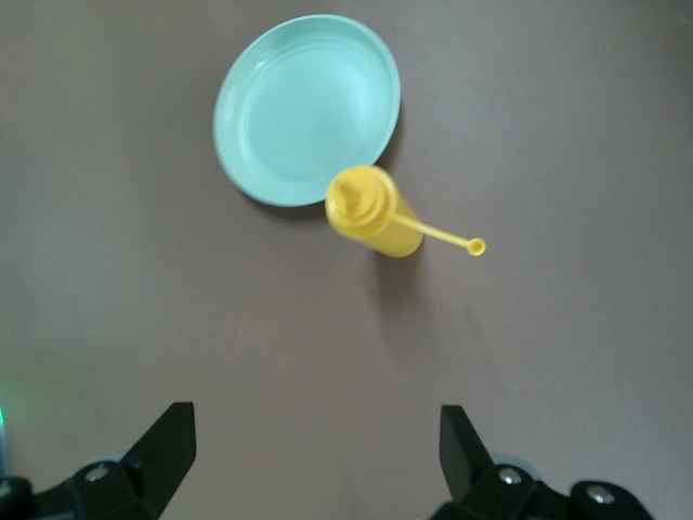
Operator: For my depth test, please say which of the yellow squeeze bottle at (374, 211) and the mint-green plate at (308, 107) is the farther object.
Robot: mint-green plate
